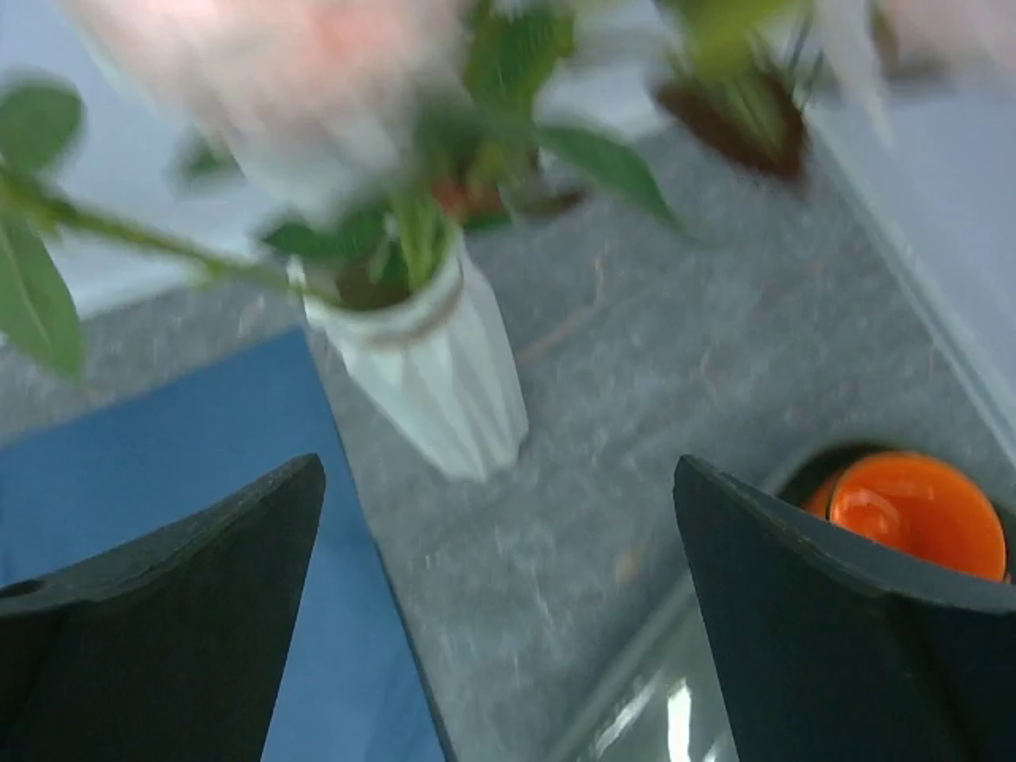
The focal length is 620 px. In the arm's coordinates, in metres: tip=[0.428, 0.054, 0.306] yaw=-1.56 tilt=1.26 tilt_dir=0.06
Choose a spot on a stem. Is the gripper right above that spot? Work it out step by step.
Stem: pixel (51, 213)
Where the gripper would land: (562, 578)
Offset right in the picture: about -0.087 m
Offset up in the picture: about 0.045 m
Picture right, in the arm's axes = (cos(yaw), sin(yaw)) = (cos(-1.56), sin(-1.56)) = (0.011, -1.000)
Picture up, in the arm's axes = (-sin(yaw), cos(yaw)) = (1.000, 0.011)
Move = offset right * picture right + offset up * picture up = -0.087 * (0.011, -1.000) + 0.045 * (1.000, 0.011) = (0.044, 0.087) m
Target = tip + move = (0.428, 0.054) + (0.044, 0.087) = (0.472, 0.141) m
Length of the move = sqrt(0.044^2 + 0.087^2) = 0.097 m
Lined up (within 0.02 m)? 0.097 >= 0.02, so no
